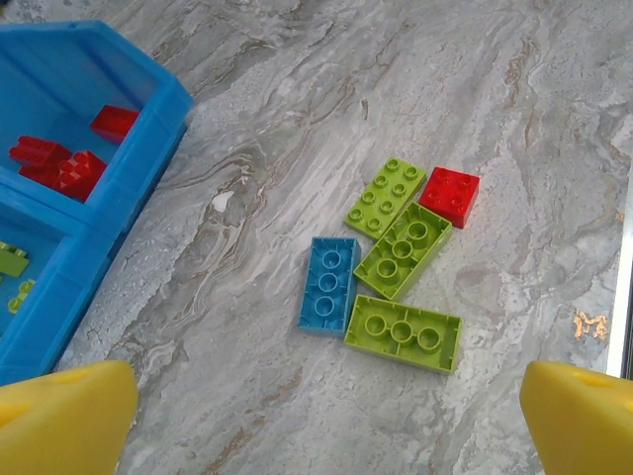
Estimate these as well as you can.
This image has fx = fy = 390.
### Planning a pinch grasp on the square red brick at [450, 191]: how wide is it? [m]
0.03 m

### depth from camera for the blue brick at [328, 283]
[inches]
10 in

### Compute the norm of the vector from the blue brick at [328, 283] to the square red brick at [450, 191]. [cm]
10 cm

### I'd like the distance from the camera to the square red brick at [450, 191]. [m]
0.26 m

